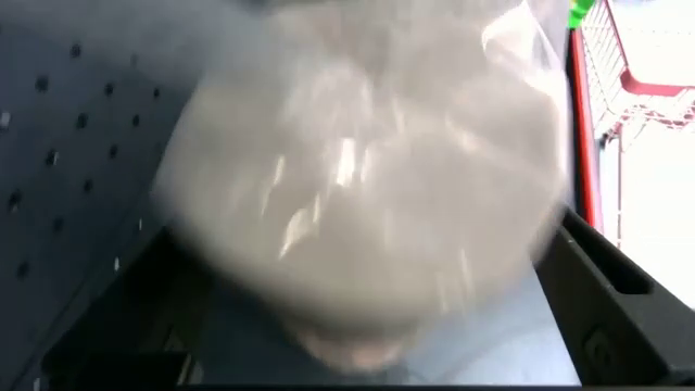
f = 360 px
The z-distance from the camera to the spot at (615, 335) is 3.0 inches.
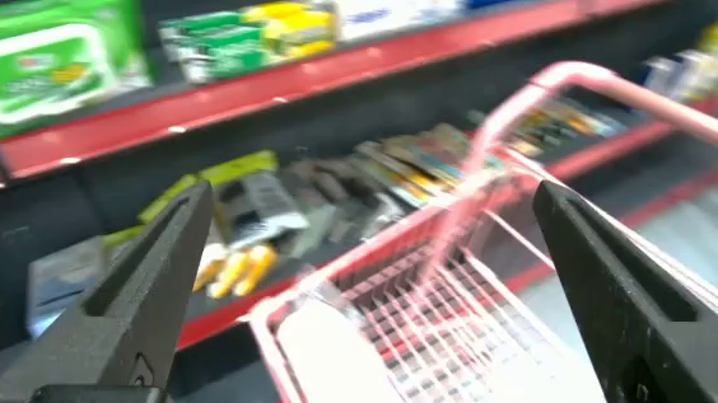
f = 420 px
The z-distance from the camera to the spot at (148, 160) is 31.2 inches.
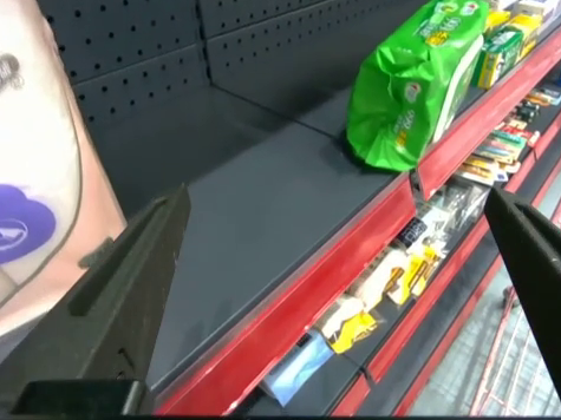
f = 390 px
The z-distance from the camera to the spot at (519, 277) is 4.0 inches.
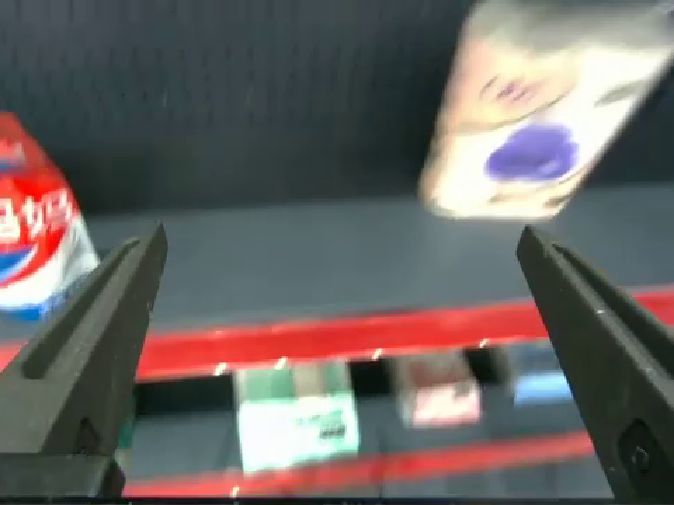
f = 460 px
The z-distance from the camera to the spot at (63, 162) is 19.7 inches.
